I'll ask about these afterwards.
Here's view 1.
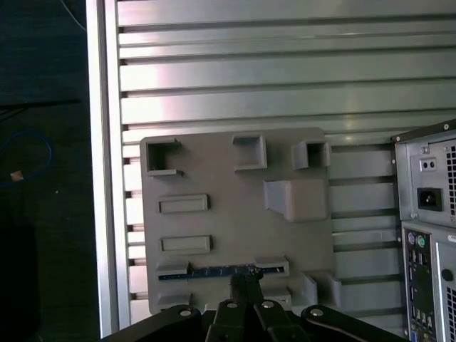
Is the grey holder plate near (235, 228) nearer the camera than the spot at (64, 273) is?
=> Yep.
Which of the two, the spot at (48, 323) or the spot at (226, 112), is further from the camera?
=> The spot at (48, 323).
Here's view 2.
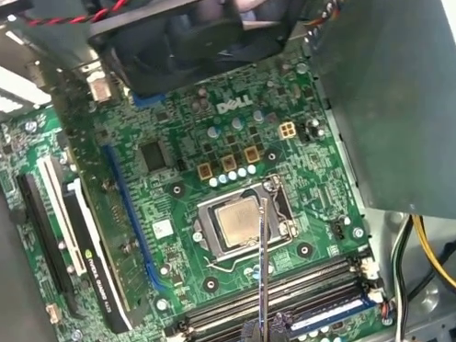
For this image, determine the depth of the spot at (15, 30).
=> 17.4cm.
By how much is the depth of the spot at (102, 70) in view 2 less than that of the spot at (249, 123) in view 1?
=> 8.4cm.
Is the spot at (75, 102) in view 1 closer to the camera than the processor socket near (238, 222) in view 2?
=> Nope.
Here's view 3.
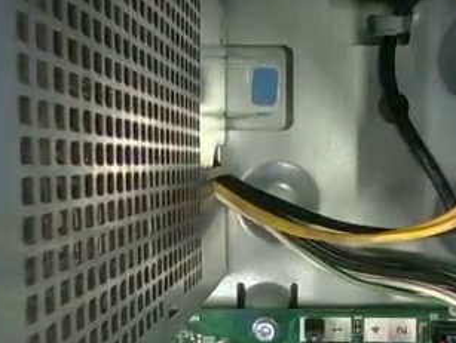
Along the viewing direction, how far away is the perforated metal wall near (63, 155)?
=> 7.3cm.
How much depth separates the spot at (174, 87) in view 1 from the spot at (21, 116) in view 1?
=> 83.4cm.
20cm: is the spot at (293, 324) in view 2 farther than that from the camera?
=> Yep.
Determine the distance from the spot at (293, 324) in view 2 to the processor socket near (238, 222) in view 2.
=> 8.3cm.
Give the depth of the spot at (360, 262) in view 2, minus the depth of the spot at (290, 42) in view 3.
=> 7.0cm.
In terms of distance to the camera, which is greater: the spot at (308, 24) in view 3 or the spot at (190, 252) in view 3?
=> The spot at (308, 24) in view 3.
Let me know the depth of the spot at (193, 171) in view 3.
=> 14.8cm.
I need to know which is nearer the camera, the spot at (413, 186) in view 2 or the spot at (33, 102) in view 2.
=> The spot at (413, 186) in view 2.
